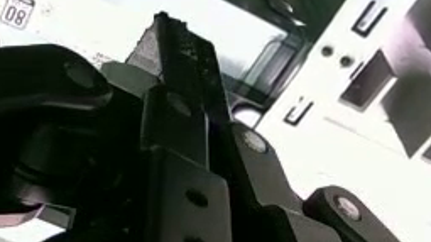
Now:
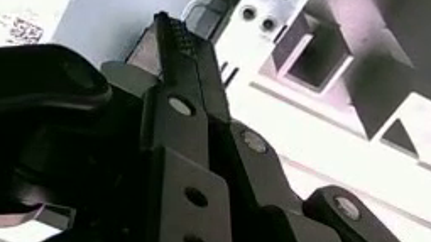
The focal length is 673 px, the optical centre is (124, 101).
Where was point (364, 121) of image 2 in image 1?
[402, 138]
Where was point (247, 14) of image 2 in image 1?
[326, 51]
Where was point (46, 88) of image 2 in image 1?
on the gripper
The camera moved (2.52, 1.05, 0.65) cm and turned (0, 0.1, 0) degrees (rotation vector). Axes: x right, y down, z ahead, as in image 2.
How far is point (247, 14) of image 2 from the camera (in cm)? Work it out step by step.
In image 1: (326, 51)
Lens distortion: small
Without the rotation = (326, 51) rotated by (0, -0.1, 0) degrees = (325, 51)
Parallax in x = 325 - 247 = 78 px
Pixels from centre = 325 - 124 = 201 px
Depth = (focal length * move right - pixels from centre * move ahead) / parallax = (673 * 2.52 - 201 * 0.65) / 78 = (1695.96 - 130.65) / 78 = 1565.31 / 78 = 20.1 cm
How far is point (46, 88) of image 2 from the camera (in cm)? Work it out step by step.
In image 1: it moves with the camera, so can't triangulate
Depth: about 10.9 cm
